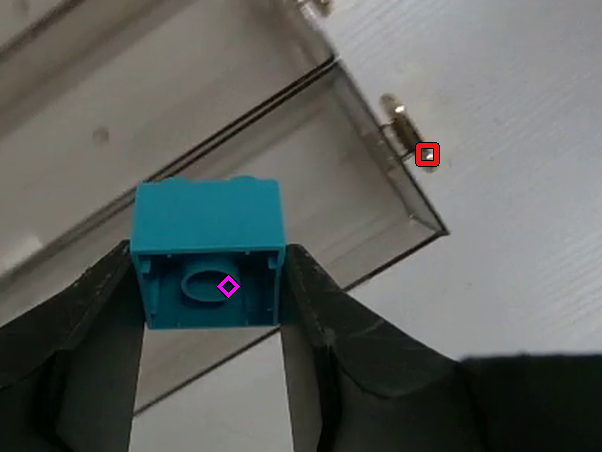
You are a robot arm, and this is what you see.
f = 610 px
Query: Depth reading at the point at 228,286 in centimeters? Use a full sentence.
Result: The camera sees the point at 228,286 at a depth of 14cm.
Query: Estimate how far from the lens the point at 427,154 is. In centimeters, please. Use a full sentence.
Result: The z-distance from the camera to the point at 427,154 is 25cm.
